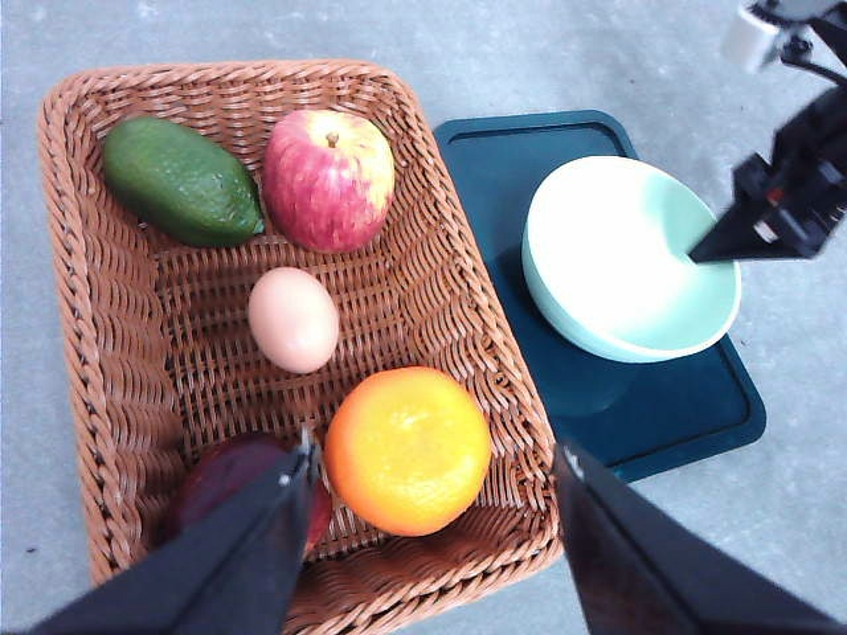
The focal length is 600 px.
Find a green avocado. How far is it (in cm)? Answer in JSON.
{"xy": [172, 175], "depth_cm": 29.7}
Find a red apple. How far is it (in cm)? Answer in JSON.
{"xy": [327, 177], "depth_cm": 30.1}
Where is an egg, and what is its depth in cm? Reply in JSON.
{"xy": [293, 314], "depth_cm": 29.6}
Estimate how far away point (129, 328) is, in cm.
28.8
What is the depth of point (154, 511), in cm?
25.7
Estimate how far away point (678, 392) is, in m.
0.40
